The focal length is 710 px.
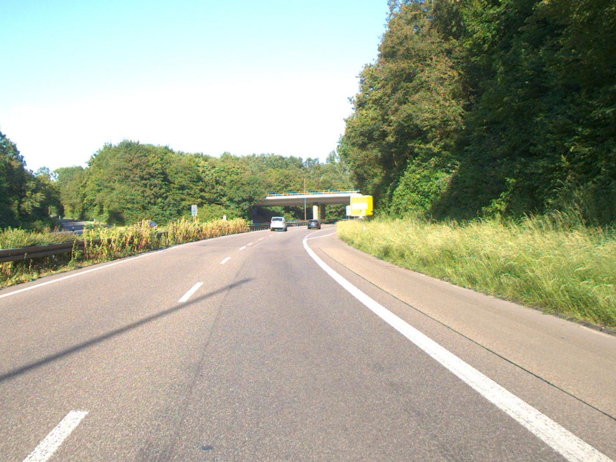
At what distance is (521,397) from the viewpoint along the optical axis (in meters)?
6.47

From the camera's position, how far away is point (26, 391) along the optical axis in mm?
6330

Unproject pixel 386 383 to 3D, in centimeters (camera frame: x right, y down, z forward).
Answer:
(76, 140, 688)

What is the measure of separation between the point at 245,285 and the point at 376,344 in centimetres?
811

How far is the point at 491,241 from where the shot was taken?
15676mm

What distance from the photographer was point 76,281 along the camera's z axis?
55.6ft

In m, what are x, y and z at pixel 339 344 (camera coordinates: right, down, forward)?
(0.39, 1.36, 8.89)

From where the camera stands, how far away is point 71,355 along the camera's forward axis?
794cm

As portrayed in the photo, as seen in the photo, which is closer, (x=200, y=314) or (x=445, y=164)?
(x=200, y=314)

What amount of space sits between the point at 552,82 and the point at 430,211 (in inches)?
721

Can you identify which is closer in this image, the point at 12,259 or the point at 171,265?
the point at 12,259

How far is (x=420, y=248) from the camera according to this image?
24.4 meters

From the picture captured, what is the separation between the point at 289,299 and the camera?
13824 mm

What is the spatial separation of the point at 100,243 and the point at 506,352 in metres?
20.5

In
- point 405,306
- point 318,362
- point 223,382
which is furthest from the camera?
point 405,306

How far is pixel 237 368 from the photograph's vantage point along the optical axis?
739 cm

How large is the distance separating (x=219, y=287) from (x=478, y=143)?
2028 centimetres

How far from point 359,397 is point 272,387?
817 mm

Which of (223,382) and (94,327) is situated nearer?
(223,382)

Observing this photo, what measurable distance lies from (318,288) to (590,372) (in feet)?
30.2

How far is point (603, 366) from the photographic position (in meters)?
7.79

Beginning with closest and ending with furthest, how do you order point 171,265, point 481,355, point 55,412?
point 55,412, point 481,355, point 171,265

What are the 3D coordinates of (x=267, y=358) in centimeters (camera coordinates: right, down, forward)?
(-45, 137, 799)
